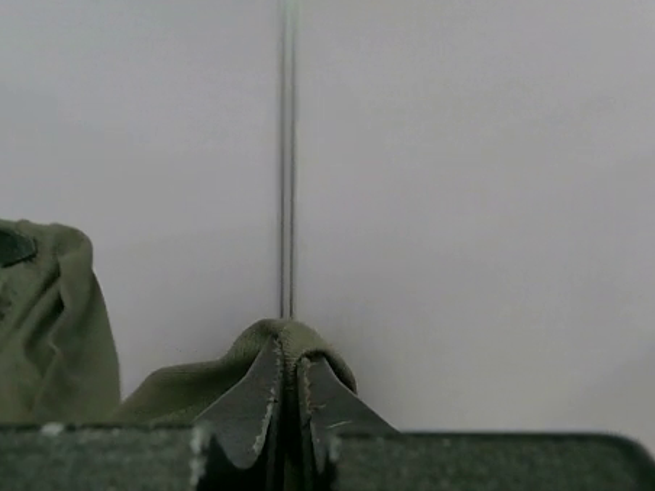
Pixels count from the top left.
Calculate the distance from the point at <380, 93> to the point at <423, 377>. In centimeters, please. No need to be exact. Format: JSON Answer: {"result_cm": 54}
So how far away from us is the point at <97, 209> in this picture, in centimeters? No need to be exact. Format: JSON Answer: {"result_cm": 92}
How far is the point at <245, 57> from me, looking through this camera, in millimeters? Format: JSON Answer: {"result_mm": 1105}
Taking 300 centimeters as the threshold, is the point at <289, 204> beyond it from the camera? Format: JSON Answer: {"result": false}
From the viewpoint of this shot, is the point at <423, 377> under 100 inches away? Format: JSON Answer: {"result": true}
